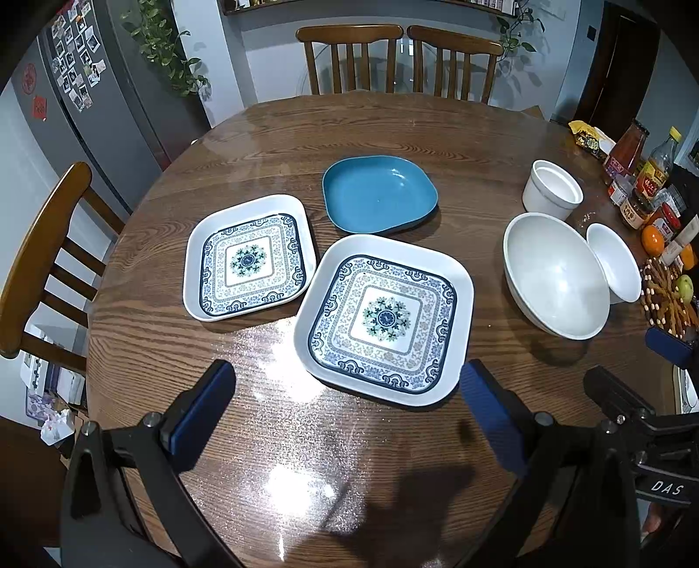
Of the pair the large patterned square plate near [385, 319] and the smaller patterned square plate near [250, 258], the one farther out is the smaller patterned square plate.
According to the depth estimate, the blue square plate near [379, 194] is 32 cm from the camera.
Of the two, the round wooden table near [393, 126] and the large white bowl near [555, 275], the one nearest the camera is the large white bowl.
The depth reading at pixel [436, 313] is 24 cm.
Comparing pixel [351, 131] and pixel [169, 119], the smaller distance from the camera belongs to pixel [351, 131].
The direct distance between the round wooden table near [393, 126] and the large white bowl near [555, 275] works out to 35 cm.
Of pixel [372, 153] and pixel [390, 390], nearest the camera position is pixel [390, 390].
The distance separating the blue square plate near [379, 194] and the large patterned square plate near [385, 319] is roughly 16 cm.
